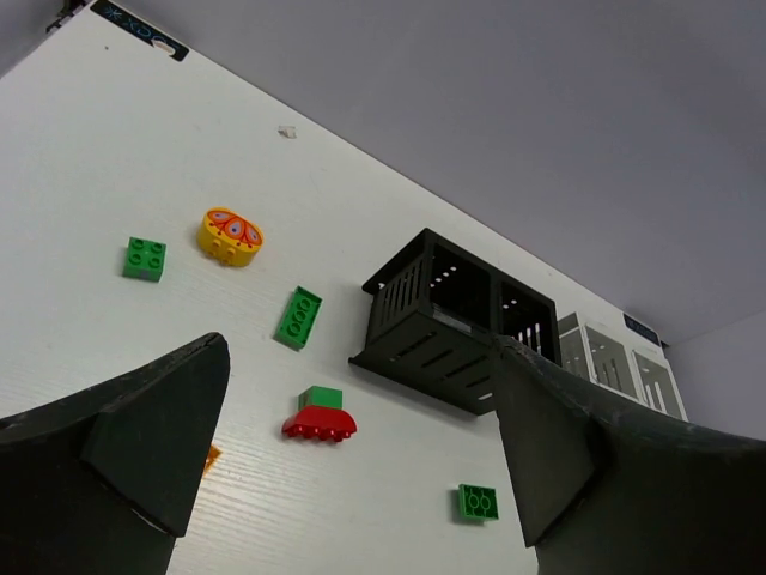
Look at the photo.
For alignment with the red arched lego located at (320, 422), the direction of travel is left.
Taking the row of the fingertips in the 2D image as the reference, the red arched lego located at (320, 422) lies below it.
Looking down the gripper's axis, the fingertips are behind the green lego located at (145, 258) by 21 cm.
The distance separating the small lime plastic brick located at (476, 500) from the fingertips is 42 cm.
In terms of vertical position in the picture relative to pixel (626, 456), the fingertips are further up.
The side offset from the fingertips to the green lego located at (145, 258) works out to 20 cm left.
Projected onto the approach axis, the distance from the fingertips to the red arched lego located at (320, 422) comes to 10 cm.
